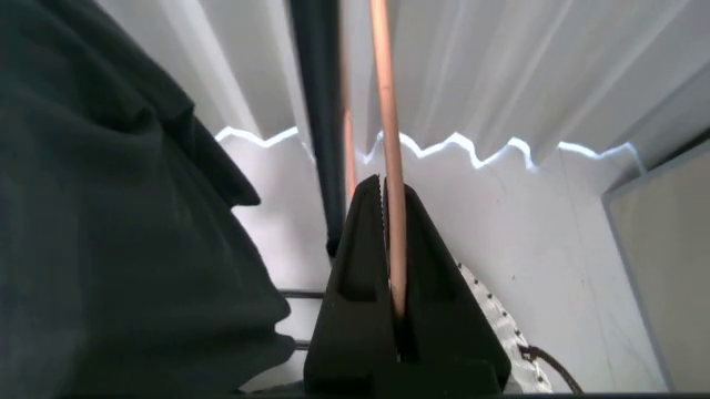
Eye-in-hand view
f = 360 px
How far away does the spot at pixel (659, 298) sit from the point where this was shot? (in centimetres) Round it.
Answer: About 98 centimetres from the camera.
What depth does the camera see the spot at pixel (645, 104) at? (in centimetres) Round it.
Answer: It's roughly 101 centimetres from the lens.
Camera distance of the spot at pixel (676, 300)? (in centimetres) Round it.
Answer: That's 94 centimetres.
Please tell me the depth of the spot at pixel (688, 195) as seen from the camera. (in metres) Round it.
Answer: Looks like 0.93 metres.
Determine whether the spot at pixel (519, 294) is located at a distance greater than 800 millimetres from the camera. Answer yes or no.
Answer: Yes.
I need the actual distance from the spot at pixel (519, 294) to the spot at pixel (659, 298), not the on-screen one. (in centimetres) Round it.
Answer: Around 37 centimetres.
